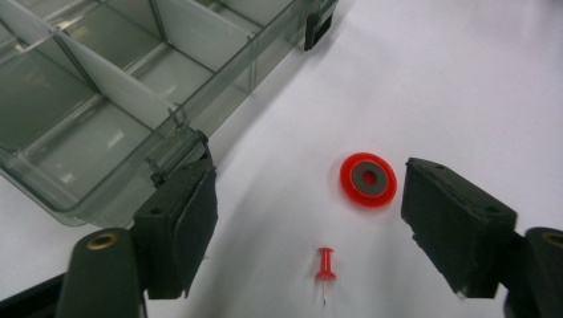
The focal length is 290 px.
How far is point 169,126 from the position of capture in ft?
0.341

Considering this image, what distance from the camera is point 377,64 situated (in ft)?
0.604

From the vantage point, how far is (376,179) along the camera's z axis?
0.141m

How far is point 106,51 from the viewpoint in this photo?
0.459 feet

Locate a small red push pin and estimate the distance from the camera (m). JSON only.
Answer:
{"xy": [324, 261], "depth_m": 0.123}

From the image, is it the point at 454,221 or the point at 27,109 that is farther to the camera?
the point at 27,109

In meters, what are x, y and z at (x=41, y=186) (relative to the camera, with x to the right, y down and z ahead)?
(-0.107, 0.012, 0.127)

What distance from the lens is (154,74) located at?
159 millimetres

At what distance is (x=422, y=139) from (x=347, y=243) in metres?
0.077

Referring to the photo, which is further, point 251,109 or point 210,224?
point 251,109

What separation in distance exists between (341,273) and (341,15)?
0.169 metres

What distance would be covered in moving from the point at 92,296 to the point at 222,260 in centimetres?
7.9

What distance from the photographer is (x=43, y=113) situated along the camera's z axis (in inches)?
5.11

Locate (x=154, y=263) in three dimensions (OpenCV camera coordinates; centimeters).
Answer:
(-2.8, 2.3, 6.3)

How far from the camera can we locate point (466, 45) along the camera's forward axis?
20.2cm

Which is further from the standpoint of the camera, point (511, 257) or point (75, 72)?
point (75, 72)

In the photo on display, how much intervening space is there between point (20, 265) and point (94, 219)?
4.8cm

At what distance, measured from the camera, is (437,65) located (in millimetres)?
190
